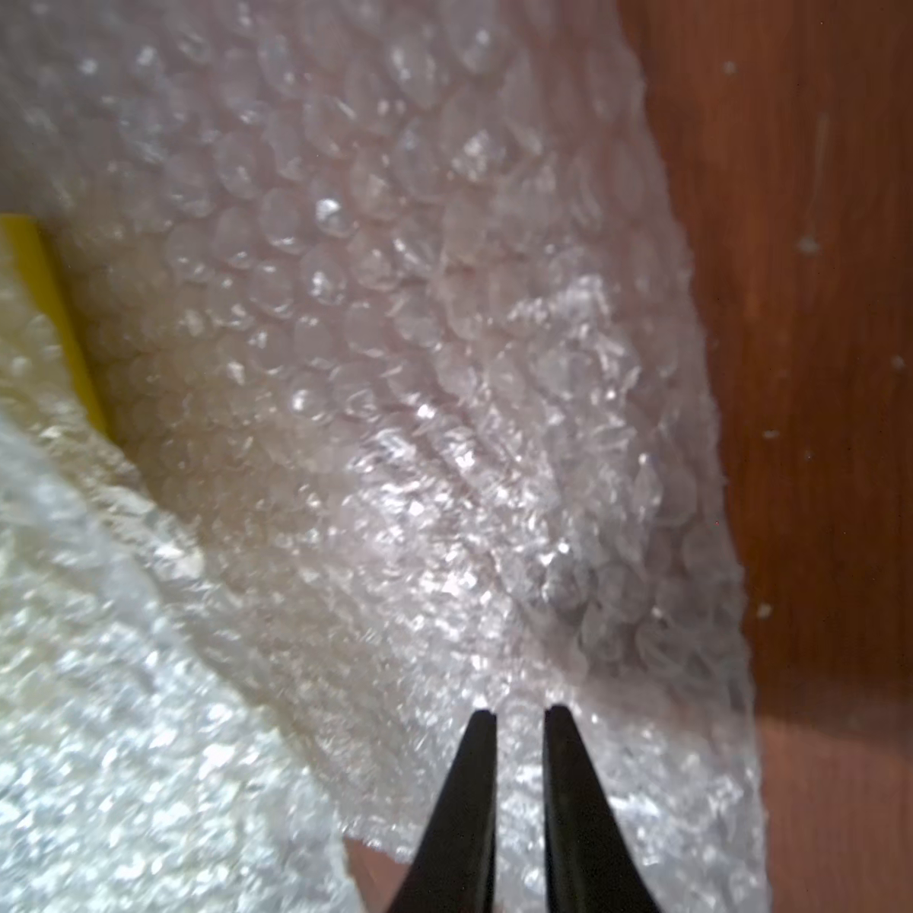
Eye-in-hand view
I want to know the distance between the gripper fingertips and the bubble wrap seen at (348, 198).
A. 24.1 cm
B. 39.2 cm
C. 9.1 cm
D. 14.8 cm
C.
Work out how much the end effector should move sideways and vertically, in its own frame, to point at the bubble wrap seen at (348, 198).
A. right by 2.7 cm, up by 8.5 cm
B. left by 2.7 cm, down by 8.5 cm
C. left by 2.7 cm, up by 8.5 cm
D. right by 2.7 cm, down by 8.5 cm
C.
